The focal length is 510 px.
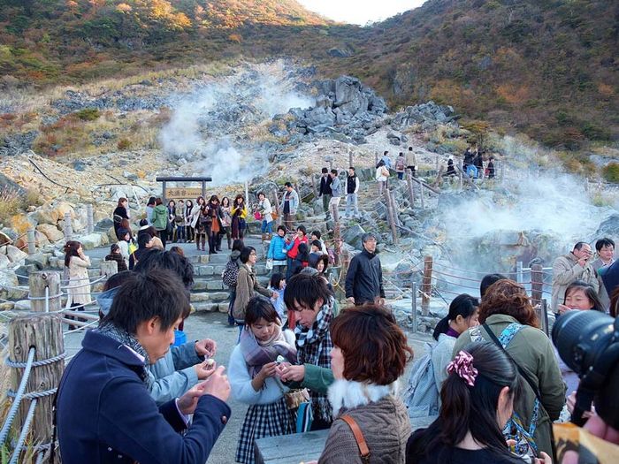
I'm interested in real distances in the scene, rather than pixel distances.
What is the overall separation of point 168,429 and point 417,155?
24.3m

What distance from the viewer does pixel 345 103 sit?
3488 centimetres

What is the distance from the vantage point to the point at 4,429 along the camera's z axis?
7.71 feet

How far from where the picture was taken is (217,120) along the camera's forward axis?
35531 millimetres

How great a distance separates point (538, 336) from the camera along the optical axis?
2432 mm

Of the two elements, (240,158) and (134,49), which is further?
(134,49)

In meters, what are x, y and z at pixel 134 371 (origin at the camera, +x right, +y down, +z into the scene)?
(-0.58, 0.46, 1.68)

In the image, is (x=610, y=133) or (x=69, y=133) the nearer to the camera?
(x=610, y=133)

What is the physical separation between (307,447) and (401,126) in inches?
1132

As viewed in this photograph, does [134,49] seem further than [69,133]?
Yes

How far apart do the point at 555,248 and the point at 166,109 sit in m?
31.5

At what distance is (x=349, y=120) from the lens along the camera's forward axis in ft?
105

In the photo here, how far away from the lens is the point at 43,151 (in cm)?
3116

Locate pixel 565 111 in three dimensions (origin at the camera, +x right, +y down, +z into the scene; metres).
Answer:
(14.67, -6.89, 29.14)

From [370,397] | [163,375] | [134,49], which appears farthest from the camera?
[134,49]

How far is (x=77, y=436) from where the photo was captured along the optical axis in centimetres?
155

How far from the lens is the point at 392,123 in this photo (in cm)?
3070

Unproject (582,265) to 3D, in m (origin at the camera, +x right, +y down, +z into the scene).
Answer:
(2.94, 0.36, 5.47)

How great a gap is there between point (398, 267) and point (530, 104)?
23065 mm

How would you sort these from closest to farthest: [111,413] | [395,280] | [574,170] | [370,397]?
[111,413] < [370,397] < [395,280] < [574,170]

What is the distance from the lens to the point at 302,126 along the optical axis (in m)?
30.5

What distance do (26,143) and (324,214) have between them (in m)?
24.6

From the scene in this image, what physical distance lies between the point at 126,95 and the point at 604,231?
118 ft
